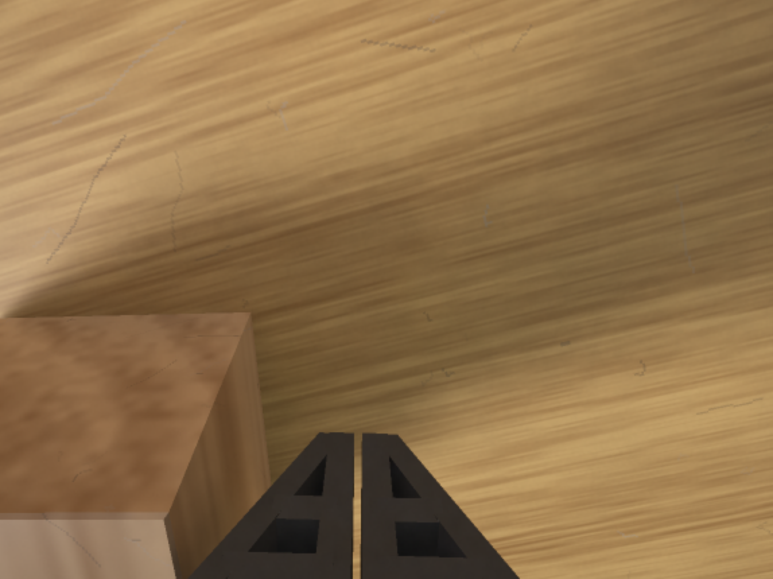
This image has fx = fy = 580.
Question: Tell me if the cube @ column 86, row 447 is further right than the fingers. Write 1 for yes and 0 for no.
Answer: 0

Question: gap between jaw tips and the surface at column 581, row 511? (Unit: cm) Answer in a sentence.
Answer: The surface at column 581, row 511 is 5.1 centimeters away.

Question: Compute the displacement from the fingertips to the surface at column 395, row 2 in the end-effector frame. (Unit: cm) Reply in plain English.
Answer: 0.4 centimeters right, 6.3 centimeters up and 1.8 centimeters forward in the gripper frame.

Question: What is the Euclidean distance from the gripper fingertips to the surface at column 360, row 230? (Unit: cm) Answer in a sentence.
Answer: The gap is 3.6 centimeters.

